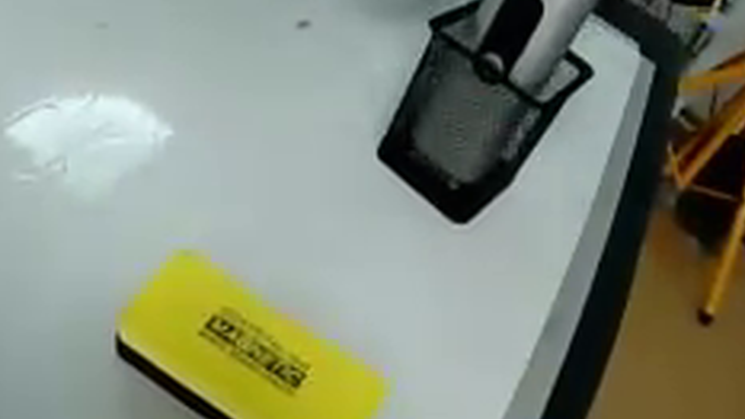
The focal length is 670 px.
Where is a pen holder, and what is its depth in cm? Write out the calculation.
Position in the image: (465, 132)
Edges: (418, 66), (528, 149)
Size in pixels = √((528 - 418)² + (149 - 66)²) = 138 px
Real size ≈ 7.4 cm
Depth = focal length · real size / size in pixels = 670 · 7.4 / 138 = 35.9 cm
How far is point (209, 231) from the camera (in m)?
0.34
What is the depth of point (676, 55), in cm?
63.5
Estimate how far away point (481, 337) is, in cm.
33.7
